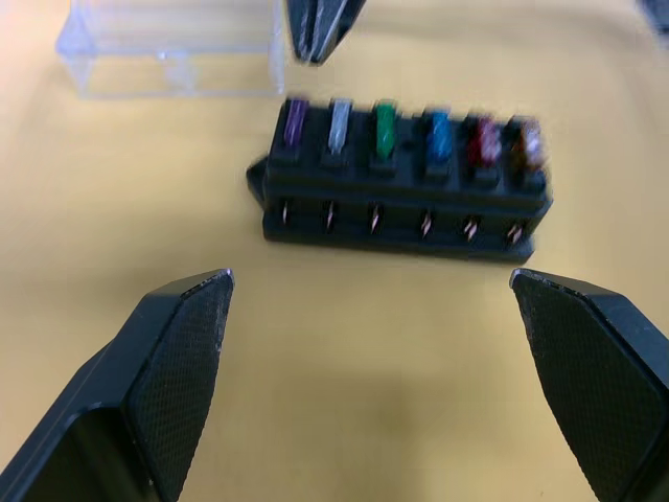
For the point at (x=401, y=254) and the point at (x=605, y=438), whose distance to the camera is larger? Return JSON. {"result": "point at (x=401, y=254)"}
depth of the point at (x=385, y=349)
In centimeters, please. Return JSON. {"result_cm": 12.5}
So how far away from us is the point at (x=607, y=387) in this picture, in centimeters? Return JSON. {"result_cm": 6.7}
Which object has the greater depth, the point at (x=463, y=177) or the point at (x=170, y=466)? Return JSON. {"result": "point at (x=463, y=177)"}
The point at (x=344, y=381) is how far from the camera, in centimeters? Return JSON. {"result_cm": 11.8}
